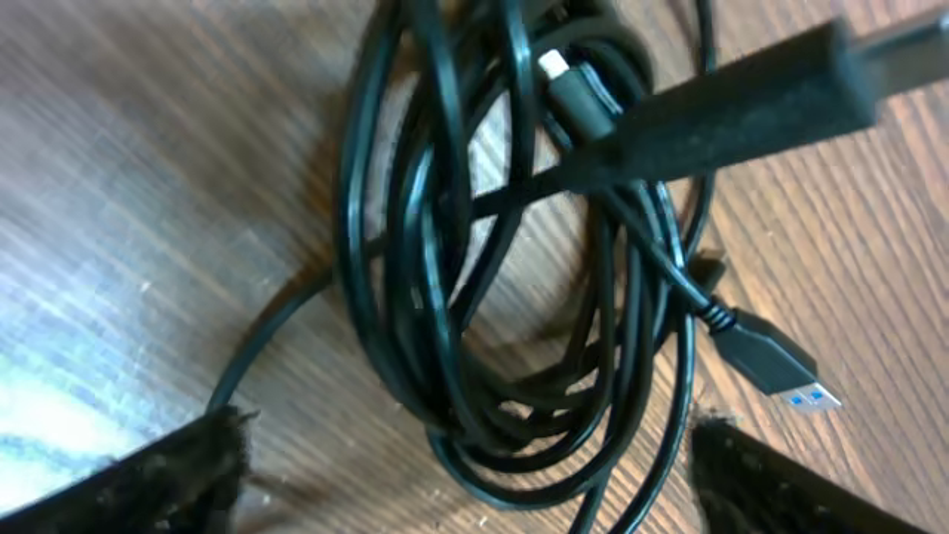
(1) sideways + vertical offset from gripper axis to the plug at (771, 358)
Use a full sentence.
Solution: The sideways and vertical offset from the gripper's axis to the plug at (771, 358) is 0.100 metres to the right and 0.026 metres down.
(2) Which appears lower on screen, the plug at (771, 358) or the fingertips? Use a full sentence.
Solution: The fingertips are lower in the photo.
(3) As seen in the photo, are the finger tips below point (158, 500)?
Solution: No.
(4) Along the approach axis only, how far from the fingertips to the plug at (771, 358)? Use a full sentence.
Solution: Projected onto the approach axis, the distance from the fingertips to the plug at (771, 358) comes to 0.061 metres.
